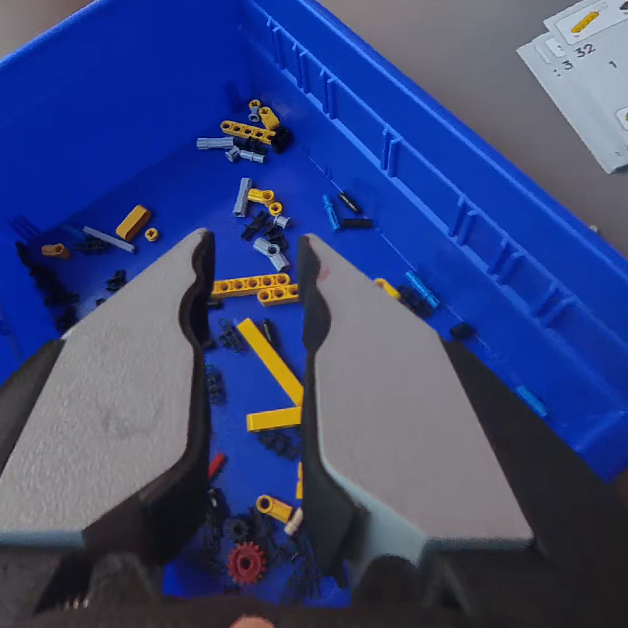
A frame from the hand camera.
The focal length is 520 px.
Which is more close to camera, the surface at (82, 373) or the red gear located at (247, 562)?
surface at (82, 373)
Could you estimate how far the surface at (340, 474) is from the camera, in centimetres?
7.3
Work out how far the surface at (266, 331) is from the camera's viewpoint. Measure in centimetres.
27.5
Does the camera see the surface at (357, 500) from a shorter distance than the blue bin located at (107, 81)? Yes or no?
yes
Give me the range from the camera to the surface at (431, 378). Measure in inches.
3.5
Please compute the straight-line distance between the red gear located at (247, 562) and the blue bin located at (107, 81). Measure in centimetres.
25.4
